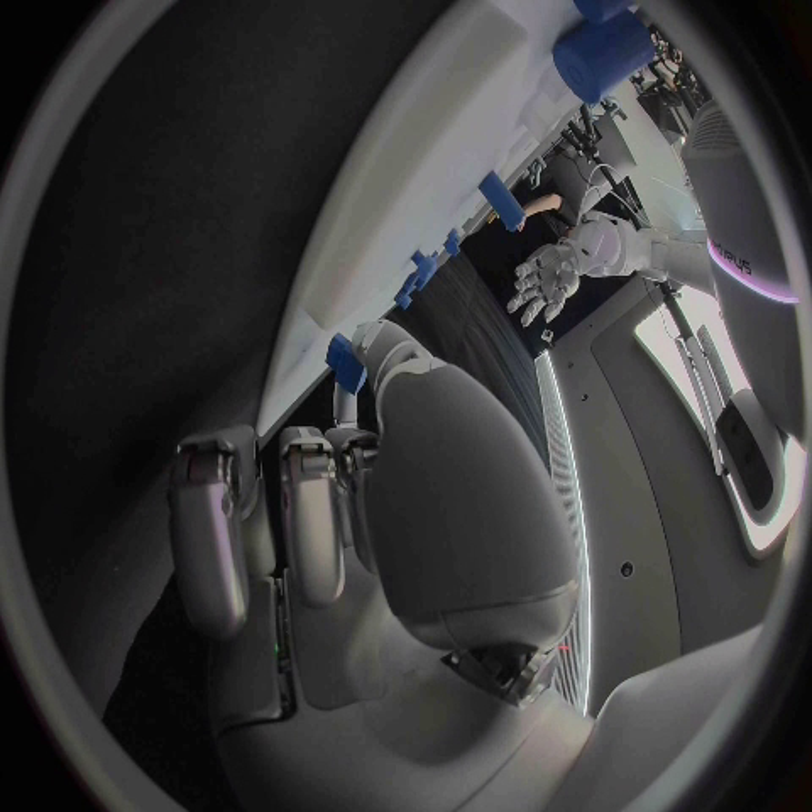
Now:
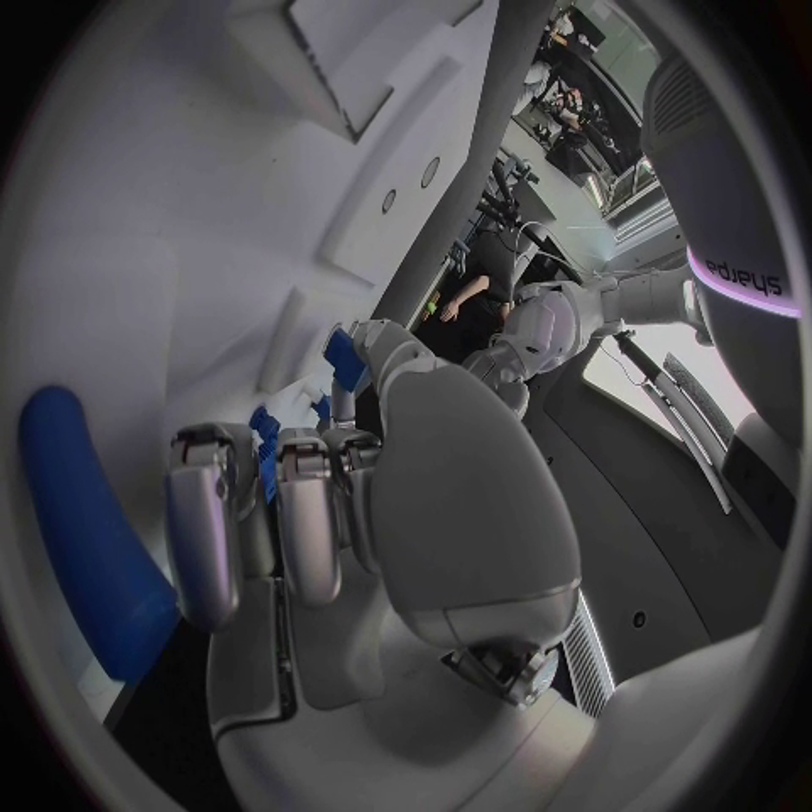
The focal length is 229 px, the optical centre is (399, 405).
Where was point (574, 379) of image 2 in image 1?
[625, 330]
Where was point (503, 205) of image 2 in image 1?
[584, 137]
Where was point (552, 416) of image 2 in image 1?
[597, 358]
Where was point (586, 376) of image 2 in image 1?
[637, 331]
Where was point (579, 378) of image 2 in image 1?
[630, 330]
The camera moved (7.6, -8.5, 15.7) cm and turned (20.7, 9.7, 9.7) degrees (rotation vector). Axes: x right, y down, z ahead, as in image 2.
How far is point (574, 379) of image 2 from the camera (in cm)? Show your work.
Same point in image 1: (625, 330)
Lens distortion: too large to triangulate
Estimated depth ≈ 224.8 cm
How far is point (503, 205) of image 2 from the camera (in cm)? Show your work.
Same point in image 1: (584, 137)
Lens distortion: too large to triangulate
Estimated depth ≈ 58.2 cm
